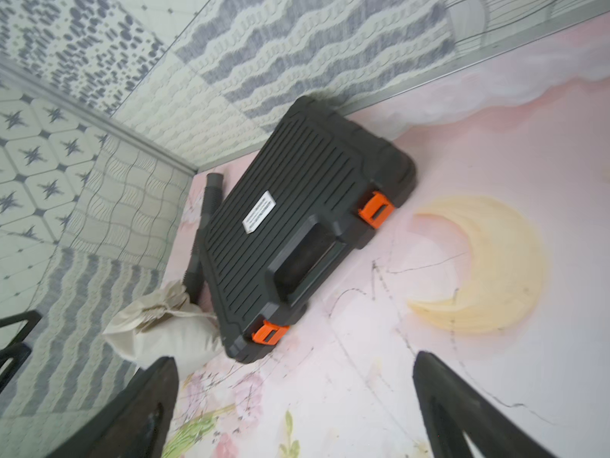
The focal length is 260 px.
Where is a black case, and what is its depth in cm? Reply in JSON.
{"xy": [320, 165], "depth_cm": 38.1}
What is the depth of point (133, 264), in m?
0.768
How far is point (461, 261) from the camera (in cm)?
29.4
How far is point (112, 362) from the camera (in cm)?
71.2
